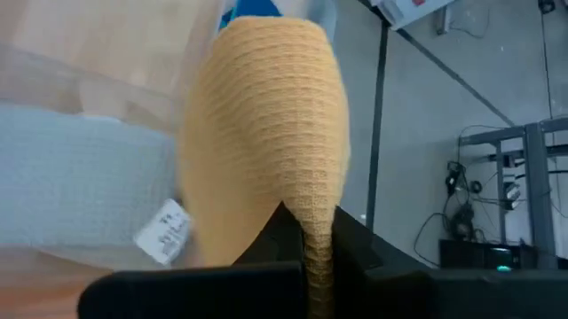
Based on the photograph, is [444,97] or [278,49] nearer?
[278,49]

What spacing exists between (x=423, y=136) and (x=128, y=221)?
2255mm

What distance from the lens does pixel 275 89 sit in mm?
87

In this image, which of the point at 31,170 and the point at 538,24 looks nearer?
the point at 31,170

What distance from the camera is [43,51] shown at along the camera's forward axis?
10.55 inches

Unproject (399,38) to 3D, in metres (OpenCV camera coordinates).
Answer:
(0.867, -0.942, 2.164)

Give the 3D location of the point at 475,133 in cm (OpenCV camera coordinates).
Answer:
(176.2, -27.2, 264.4)

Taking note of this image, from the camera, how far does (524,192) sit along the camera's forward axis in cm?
226.9

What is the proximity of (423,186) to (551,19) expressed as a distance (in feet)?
15.486

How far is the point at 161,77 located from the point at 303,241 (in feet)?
1.025

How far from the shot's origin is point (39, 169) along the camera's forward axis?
0.787 feet

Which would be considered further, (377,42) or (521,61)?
(521,61)

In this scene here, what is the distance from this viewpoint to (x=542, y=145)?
78.15 inches

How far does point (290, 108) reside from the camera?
0.086 meters

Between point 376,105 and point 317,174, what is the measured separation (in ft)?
6.400

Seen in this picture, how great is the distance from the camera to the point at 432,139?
7.303 ft

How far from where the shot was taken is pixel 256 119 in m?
0.089

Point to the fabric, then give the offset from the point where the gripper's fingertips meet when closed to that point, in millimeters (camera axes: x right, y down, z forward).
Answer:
[265, 133], offset (-17, -27, -22)
